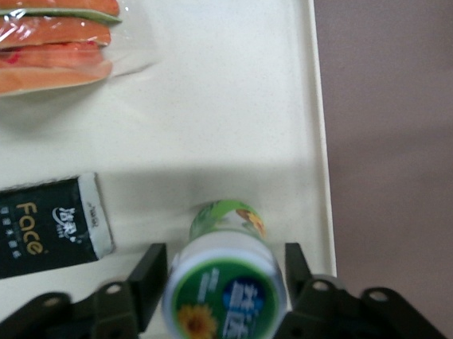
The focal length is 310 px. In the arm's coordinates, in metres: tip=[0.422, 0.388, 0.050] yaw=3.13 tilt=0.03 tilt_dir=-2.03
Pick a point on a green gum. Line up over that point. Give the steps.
Green gum: at (224, 283)
Spot straight below the gripper: (227, 253)
Offset right in the picture ≈ 0.000 m
Offset up in the picture ≈ -0.001 m
Picture right, in the arm's axes = (cos(yaw), sin(yaw)) = (cos(3.13), sin(3.13)) = (-1.000, 0.012)
Picture up, in the arm's axes = (-sin(yaw), cos(yaw)) = (-0.012, -1.000)
Move = offset right × picture right + offset up × picture up = 0.000 × (-1.000, 0.012) + (-0.001) × (-0.012, -1.000) = (0.000, 0.001) m
New position = tip + move = (0.422, 0.388) + (0.000, 0.001) = (0.422, 0.389) m
Length of the move = √(0.000² + 0.001²) = 0.001 m
Lined up before the move (within 0.02 m)? 0.001 < 0.02, so yes
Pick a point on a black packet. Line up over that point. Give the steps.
Black packet: at (45, 227)
Spot straight below the gripper: (227, 253)
Offset right in the picture ≈ -0.108 m
Offset up in the picture ≈ 0.007 m
Picture right, in the arm's axes = (cos(yaw), sin(yaw)) = (cos(3.13), sin(3.13)) = (-1.000, 0.012)
Picture up, in the arm's axes = (-sin(yaw), cos(yaw)) = (-0.012, -1.000)
Move = offset right × picture right + offset up × picture up = -0.108 × (-1.000, 0.012) + 0.007 × (-0.012, -1.000) = (0.108, -0.008) m
New position = tip + move = (0.422, 0.388) + (0.108, -0.008) = (0.530, 0.380) m
Length of the move = √(0.108² + (-0.008)²) = 0.108 m
Lined up before the move (within 0.02 m)? 0.108 ≥ 0.02, so no
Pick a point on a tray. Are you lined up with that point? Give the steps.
Tray: at (228, 107)
Spot straight below the gripper: (227, 253)
Offset right in the picture ≈ -0.002 m
Offset up in the picture ≈ 0.075 m
Picture right, in the arm's axes = (cos(yaw), sin(yaw)) = (cos(3.13), sin(3.13)) = (-1.000, 0.012)
Picture up, in the arm's axes = (-sin(yaw), cos(yaw)) = (-0.012, -1.000)
Move = offset right × picture right + offset up × picture up = -0.002 × (-1.000, 0.012) + 0.075 × (-0.012, -1.000) = (0.001, -0.075) m
New position = tip + move = (0.422, 0.388) + (0.001, -0.075) = (0.423, 0.313) m
Length of the move = √(0.001² + (-0.075)²) = 0.075 m
Lined up (within 0.02 m)? 0.075 ≥ 0.02, so no
